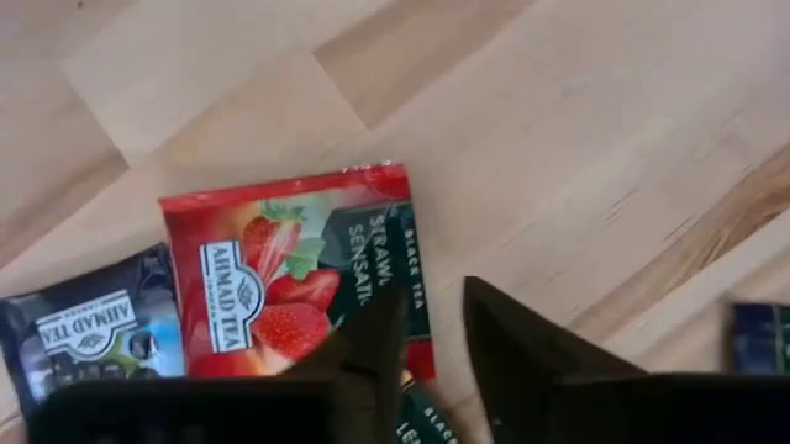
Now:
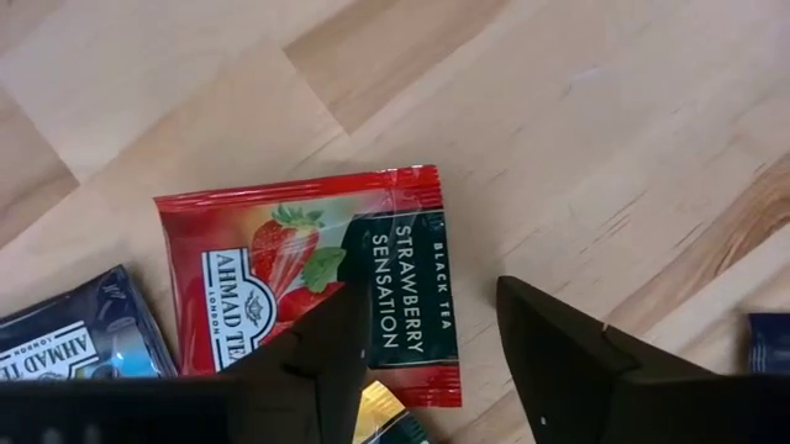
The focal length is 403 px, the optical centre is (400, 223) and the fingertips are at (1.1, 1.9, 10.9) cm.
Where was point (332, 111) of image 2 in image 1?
[356, 109]
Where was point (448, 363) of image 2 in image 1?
[422, 339]
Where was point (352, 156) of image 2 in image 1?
[370, 149]
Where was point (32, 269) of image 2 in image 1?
[85, 242]
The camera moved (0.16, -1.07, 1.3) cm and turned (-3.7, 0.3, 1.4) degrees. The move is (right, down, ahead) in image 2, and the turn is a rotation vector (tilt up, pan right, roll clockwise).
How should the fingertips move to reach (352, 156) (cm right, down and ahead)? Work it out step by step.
Match in image 1: (370, 149)
Lens distortion: small
With the camera's turn undone = (370, 149) rotated by (3.7, -0.3, -1.4) degrees = (365, 122)
Disparity in y = 122 − 156 = -34 px
Pixels from centre = 122 − 223 = -101 px
Depth = (focal length × move down − pixels from centre × move ahead) ÷ disparity = (403 × (-1.07) − (-101) × 1.3) ÷ (-34) = (-431.21 − (-131.3)) ÷ (-34) = -299.91 ÷ (-34) = 8.8 cm
Right of the camera = (x − centre x) × depth ÷ focal length = (352 − 400) × 8.8 ÷ 403 = -1.0 cm
Down from the camera = (y − centre y) × depth ÷ focal length = (156 − 223) × 8.8 ÷ 403 = -1.5 cm
Offset = (right, down, depth) − fingertips = (-1.0, -1.5, 8.8) − (1.1, 1.9, 10.9) = (-2.1, -3.4, -2.1) cm
Between the fingers? no
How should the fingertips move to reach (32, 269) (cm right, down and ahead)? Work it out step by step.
Match in image 1: (85, 242)
Lens distortion: small
With the camera's turn undone = (85, 242) rotated by (3.7, -0.3, -1.4) degrees = (82, 224)
Disparity in x = 82 − 32 = 50 px
Pixels from centre = 82 − 400 = -318 px
Depth = (focal length × move right − pixels from centre × move ahead) ÷ disparity = (403 × 0.16 − (-318) × 1.3) ÷ 50 = (64.48 − (-413.4)) ÷ 50 = 477.88 ÷ 50 = 9.6 cm
Right of the camera ≈ -8.9 cm
Down from the camera ≈ 1.1 cm
Offset = (right, down, depth) − fingertips = (-8.9, 1.1, 9.6) − (1.1, 1.9, 10.9) = (-10.0, -0.8, -1.3) cm
Between the fingers? no
